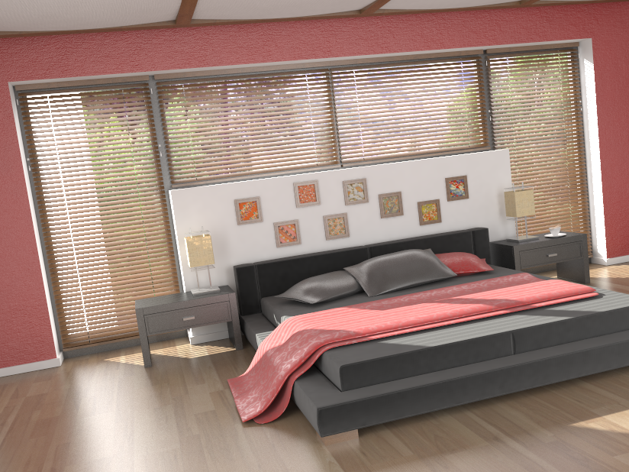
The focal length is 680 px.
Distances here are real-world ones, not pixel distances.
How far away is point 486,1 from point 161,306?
333 centimetres

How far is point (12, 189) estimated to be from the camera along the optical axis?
4982mm

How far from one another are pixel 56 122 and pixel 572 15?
4488 millimetres

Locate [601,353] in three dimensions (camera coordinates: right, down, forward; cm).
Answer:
(144, 59, 335)

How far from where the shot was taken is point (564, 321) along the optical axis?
11.4ft

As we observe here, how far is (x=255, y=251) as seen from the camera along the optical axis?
5.36m

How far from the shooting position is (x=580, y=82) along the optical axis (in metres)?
6.35

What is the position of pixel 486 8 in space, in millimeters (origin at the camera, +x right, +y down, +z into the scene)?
(1412, -1867, 5550)

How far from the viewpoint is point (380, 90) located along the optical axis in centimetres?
583

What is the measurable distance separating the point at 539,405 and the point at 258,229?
2788 millimetres

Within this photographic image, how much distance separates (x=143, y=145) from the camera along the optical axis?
5.35 metres

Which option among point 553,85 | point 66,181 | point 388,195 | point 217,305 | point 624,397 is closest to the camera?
point 624,397

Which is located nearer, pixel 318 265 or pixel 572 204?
pixel 318 265

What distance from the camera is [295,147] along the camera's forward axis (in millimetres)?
5731

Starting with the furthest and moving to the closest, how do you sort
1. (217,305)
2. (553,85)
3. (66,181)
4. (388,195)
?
(553,85) > (388,195) > (66,181) > (217,305)

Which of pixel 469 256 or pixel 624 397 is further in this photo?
pixel 469 256

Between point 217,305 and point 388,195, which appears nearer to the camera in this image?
point 217,305

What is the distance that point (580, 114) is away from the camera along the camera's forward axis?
634cm

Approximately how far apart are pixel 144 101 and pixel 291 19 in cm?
131

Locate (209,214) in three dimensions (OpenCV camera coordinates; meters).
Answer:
(-0.81, -0.16, 5.25)

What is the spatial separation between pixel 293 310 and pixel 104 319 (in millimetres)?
1727

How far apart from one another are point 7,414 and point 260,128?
2.82m

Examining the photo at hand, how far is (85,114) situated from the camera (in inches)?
206
